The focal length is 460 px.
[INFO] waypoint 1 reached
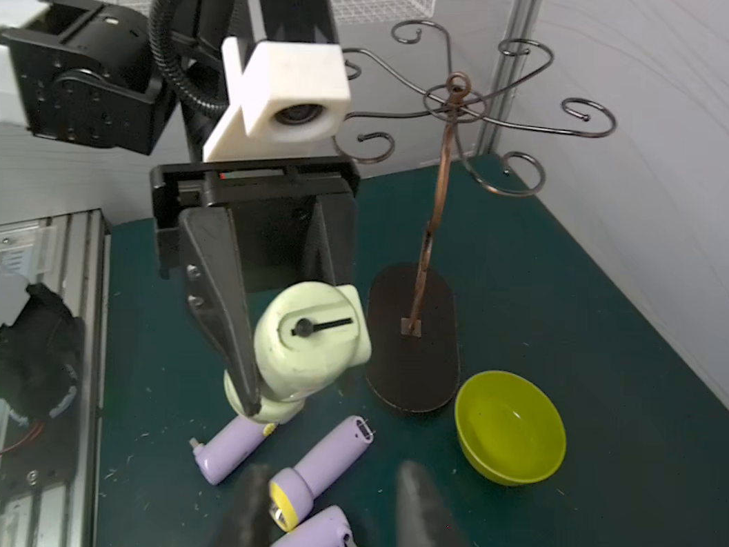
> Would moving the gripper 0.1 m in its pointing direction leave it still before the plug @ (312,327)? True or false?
False
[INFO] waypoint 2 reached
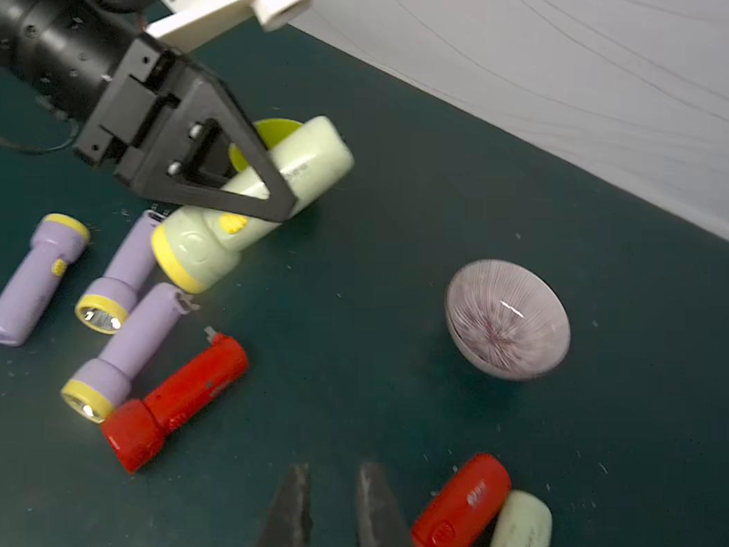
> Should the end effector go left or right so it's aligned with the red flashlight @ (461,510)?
Right
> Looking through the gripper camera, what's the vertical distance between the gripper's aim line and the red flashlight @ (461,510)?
Down by 0.244 m
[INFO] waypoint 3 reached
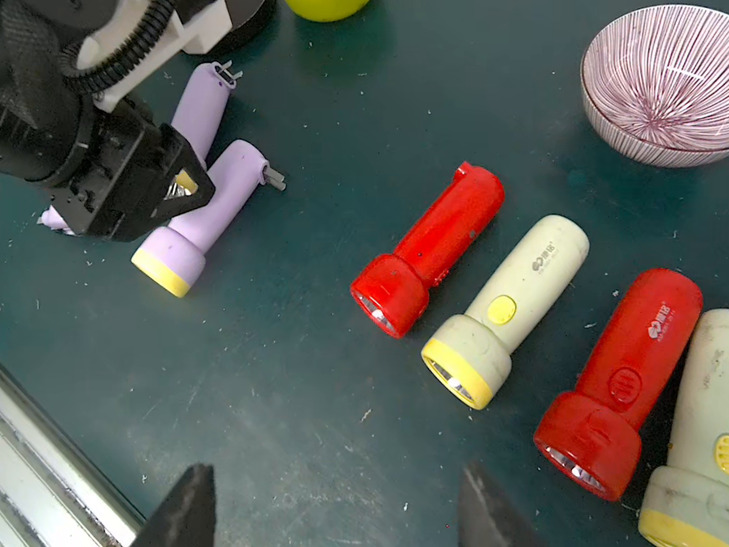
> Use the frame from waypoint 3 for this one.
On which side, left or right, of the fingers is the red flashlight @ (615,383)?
Right
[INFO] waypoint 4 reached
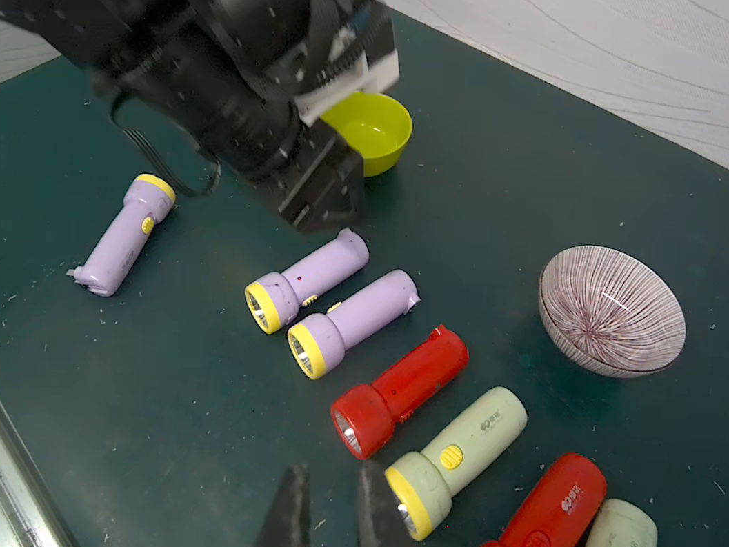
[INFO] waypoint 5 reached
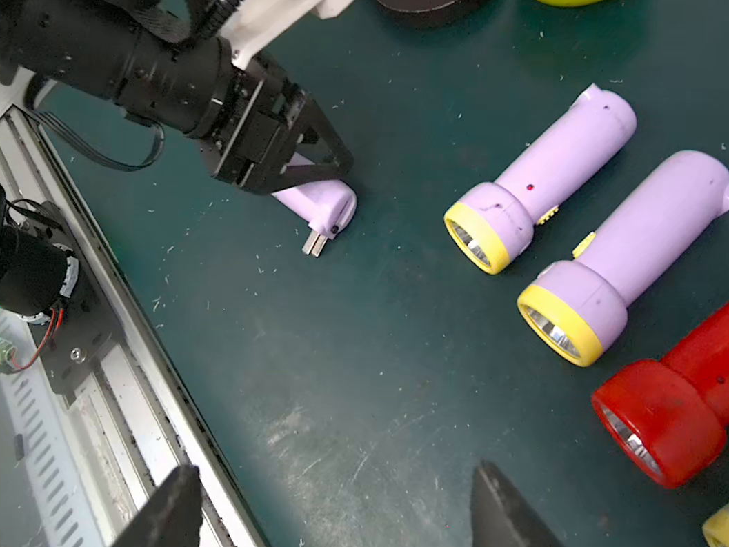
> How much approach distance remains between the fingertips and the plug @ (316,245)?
Around 0.239 m
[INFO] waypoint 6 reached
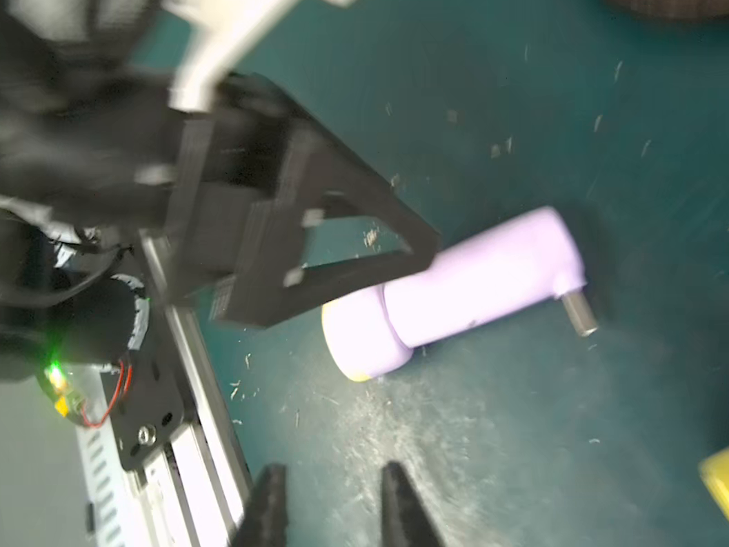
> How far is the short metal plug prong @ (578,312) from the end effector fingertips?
Around 0.169 m
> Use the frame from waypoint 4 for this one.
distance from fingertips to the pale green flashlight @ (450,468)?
Around 0.267 m
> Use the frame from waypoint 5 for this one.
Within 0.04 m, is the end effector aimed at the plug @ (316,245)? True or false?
False
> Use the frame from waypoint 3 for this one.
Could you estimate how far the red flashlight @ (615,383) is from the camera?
Around 0.244 m
